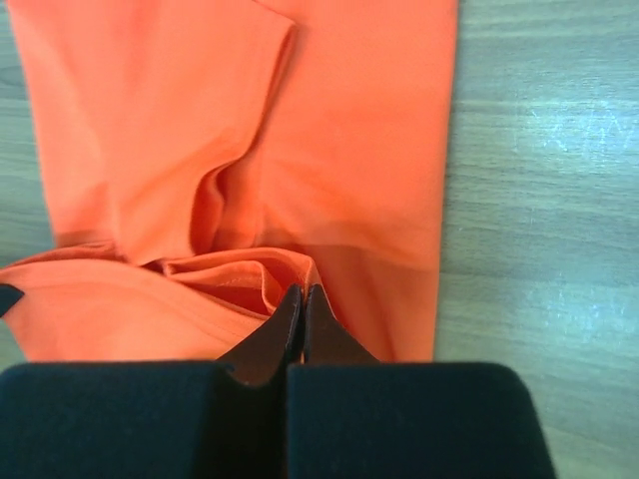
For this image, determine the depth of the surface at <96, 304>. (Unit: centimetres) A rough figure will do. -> 24cm
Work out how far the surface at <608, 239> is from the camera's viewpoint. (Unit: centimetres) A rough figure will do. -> 15cm
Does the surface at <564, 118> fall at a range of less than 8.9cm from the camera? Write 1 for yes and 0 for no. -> 0
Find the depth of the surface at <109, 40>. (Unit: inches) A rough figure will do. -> 8in
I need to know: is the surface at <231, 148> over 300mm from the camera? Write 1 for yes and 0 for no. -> 0
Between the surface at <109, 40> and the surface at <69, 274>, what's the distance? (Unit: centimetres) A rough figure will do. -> 13cm
